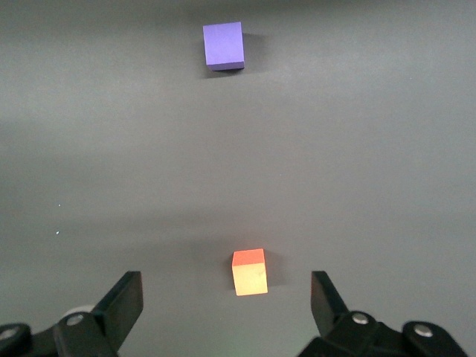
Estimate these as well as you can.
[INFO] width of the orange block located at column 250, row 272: 6.4 centimetres
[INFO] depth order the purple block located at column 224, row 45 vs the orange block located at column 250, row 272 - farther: the orange block
